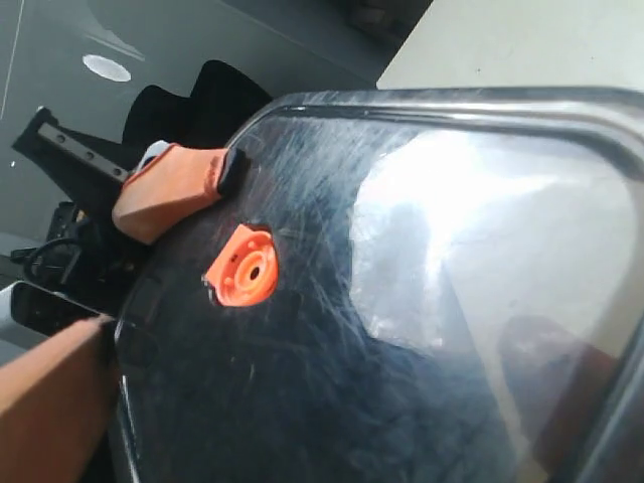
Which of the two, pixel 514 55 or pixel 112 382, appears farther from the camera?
pixel 514 55

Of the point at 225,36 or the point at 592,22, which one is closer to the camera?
the point at 592,22

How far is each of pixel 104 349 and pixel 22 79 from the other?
114.3cm

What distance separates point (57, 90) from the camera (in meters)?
1.075

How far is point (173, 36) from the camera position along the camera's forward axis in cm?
108.7

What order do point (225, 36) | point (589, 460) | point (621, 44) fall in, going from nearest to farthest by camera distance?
point (589, 460), point (621, 44), point (225, 36)

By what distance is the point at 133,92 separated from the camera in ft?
3.643

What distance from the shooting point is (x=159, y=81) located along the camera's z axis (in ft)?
3.660

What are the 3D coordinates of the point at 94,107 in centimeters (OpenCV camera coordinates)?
(-50.2, -25.0, 110.9)

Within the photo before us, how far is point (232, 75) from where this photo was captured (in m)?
1.095

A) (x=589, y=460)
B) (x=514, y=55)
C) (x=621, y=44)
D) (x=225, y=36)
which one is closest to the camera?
(x=589, y=460)

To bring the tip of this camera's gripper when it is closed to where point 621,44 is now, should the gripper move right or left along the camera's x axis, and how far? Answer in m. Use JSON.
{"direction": "right", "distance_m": 0.241}

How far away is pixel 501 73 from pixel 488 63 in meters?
0.035

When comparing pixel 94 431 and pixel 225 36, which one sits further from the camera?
pixel 225 36

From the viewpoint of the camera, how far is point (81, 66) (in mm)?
1068

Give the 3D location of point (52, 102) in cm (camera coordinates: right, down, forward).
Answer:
(-57.9, -25.4, 108.2)

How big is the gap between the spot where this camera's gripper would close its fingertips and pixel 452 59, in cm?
59.1

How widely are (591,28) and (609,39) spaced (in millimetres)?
30

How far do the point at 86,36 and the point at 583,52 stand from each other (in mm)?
974

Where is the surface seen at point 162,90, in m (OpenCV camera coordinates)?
(-0.353, -0.290, 1.113)

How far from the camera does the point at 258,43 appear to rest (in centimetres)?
112.0

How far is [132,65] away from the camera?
1093 mm

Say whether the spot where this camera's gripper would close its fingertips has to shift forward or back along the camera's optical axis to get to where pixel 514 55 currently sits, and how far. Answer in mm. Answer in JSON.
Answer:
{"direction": "forward", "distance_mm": 401}

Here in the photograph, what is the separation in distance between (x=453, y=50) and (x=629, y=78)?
0.954 ft

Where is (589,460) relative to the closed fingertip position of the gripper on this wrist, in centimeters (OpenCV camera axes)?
(4.9, 1.2, -2.9)

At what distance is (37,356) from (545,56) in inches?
19.67

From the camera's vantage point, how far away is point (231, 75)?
1093mm
